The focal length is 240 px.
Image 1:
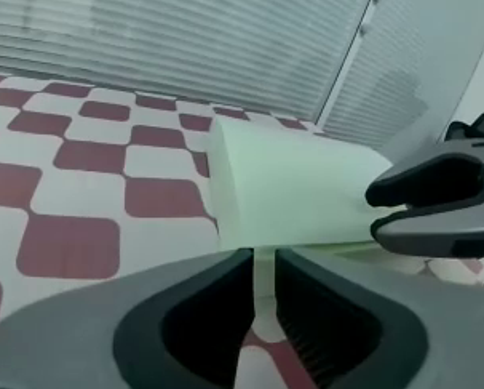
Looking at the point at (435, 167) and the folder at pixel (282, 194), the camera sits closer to the point at (435, 167).
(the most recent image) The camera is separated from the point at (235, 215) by eight inches.
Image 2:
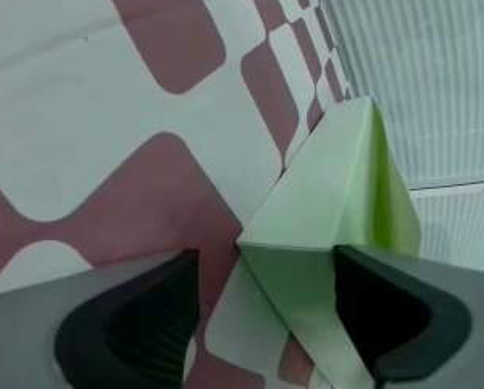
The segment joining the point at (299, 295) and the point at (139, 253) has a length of three inches.
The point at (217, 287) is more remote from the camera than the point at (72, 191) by two inches.
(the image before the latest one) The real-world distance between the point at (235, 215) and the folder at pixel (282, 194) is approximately two inches.
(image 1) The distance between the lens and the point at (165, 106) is eighteen inches.
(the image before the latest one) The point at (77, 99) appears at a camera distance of fifteen inches.
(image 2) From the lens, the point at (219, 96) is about five inches away.
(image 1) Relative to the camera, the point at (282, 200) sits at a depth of nine inches.
